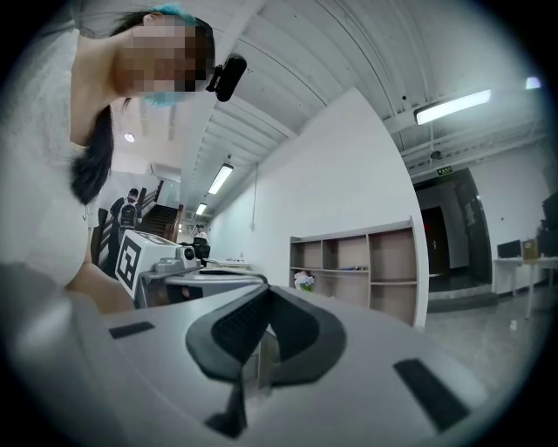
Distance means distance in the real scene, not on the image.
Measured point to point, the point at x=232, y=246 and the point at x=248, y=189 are 115cm apart.
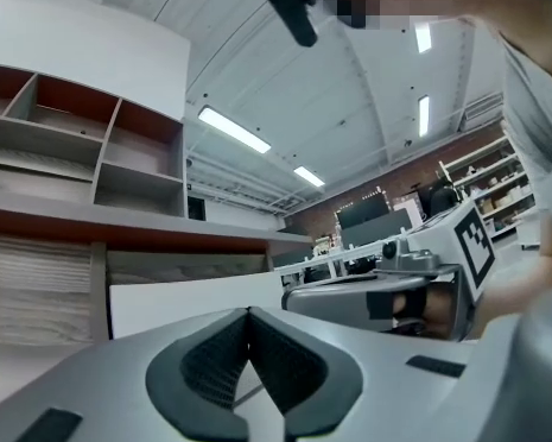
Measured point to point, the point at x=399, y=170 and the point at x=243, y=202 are 407cm apart.
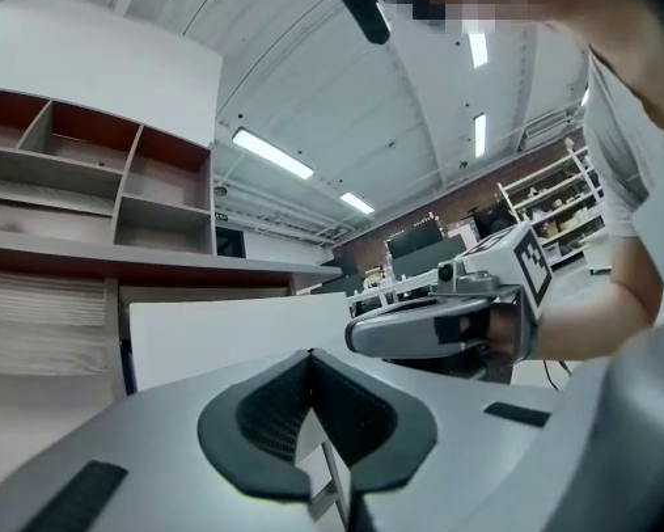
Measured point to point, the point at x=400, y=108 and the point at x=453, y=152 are 192cm apart.
